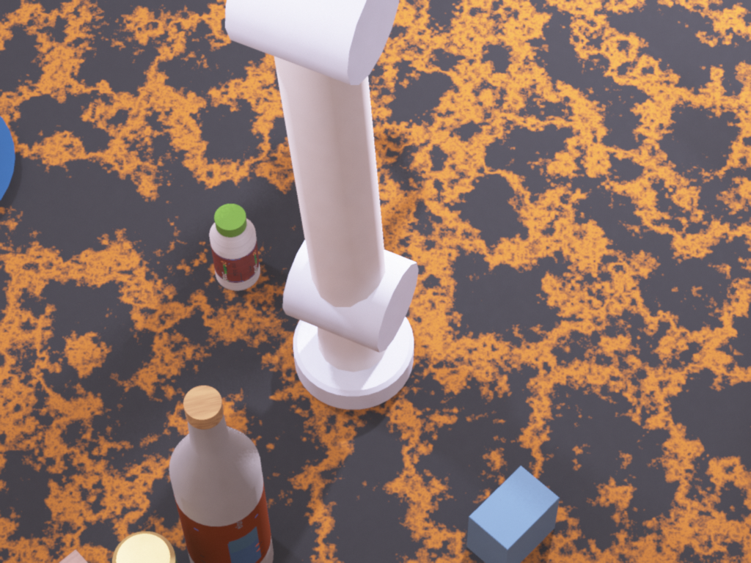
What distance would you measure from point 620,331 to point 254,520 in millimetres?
443

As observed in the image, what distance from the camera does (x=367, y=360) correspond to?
5.948ft

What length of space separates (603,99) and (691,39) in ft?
0.411

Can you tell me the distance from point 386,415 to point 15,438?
0.352 meters

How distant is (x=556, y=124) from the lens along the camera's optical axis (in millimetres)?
2013

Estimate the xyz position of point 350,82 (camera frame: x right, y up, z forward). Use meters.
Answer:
(-0.018, 0.138, 1.347)

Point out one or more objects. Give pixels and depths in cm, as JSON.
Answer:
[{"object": "block", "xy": [513, 520], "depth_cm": 171.1}]

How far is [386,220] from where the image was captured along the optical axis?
1955 mm

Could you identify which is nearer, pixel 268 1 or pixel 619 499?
pixel 268 1

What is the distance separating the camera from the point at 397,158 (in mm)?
1994

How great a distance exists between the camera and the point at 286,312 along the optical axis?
69.40 inches

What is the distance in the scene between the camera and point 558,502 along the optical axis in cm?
172.9

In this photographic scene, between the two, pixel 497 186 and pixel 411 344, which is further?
pixel 497 186

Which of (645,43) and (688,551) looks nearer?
(688,551)

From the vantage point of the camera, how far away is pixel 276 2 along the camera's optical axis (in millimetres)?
1325

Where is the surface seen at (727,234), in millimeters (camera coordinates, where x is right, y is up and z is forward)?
(352, 47, 1941)

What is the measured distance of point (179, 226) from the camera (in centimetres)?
195.4

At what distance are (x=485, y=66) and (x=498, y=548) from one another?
1.889 feet
